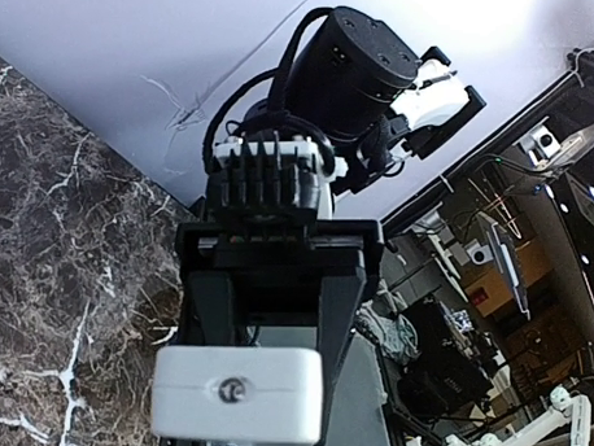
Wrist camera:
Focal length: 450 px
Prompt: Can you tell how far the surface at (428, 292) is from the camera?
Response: Close to 4123 mm.

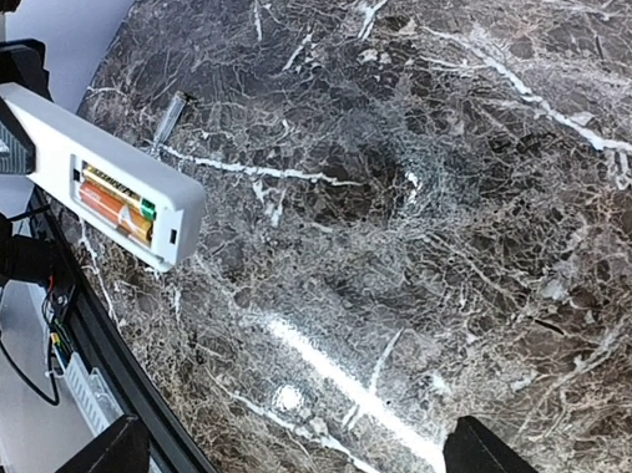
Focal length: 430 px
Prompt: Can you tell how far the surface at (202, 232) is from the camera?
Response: Close to 350 mm.

